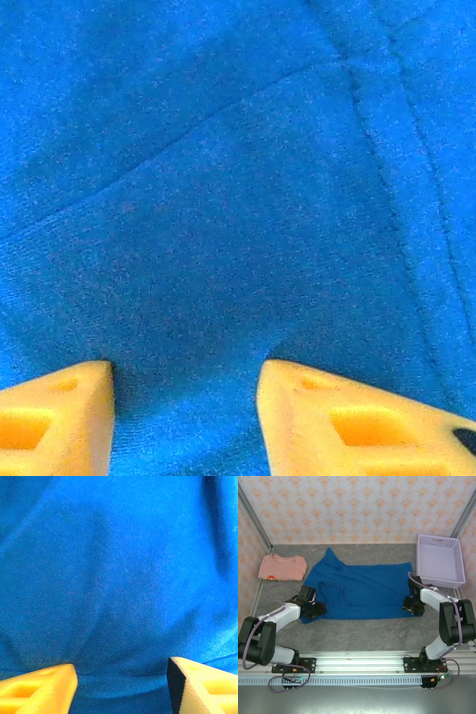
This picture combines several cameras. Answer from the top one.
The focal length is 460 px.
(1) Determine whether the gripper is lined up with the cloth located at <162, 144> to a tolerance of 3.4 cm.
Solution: no
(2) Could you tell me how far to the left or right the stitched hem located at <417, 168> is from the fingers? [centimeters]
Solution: It's 4 cm to the right.
